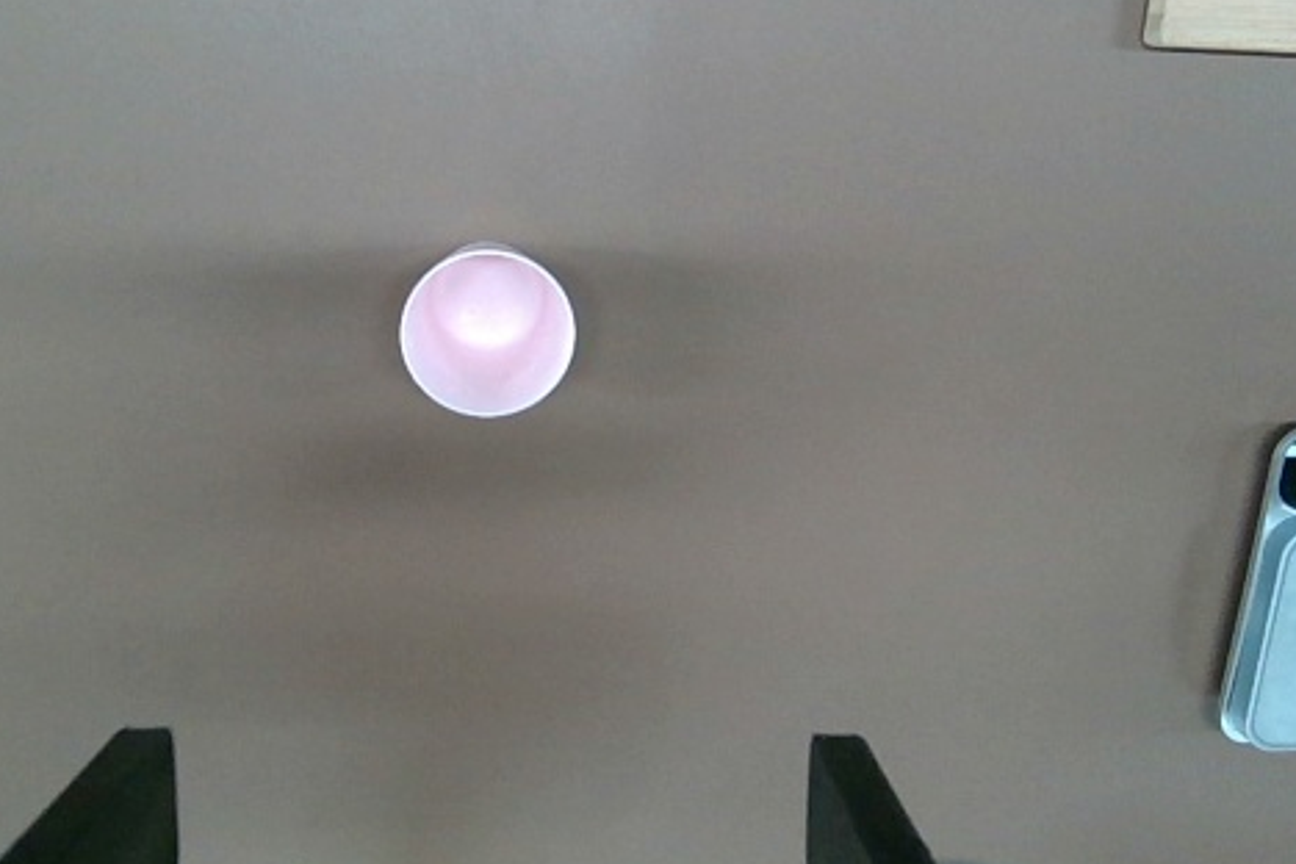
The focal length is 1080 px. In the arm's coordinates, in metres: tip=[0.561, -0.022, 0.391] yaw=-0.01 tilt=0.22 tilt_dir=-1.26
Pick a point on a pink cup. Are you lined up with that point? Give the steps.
Pink cup: at (486, 333)
Where the gripper would land: (487, 250)
Gap right in the picture ~ -0.002 m
Gap up in the picture ~ -0.044 m
Picture right, in the arm's axes = (cos(yaw), sin(yaw)) = (cos(-0.01), sin(-0.01)) = (1.000, -0.010)
Picture up, in the arm's axes = (-sin(yaw), cos(yaw)) = (0.010, 1.000)
Move = gap right * picture right + gap up * picture up = -0.002 * (1.000, -0.010) + (-0.044) * (0.010, 1.000) = (-0.002, -0.044) m
Target = tip + move = (0.561, -0.022) + (-0.002, -0.044) = (0.559, -0.066) m
Length of the move = sqrt((-0.002)**2 + (-0.044)**2) = 0.044 m
Lined up (within 0.02 m)? 0.044 >= 0.02, so no
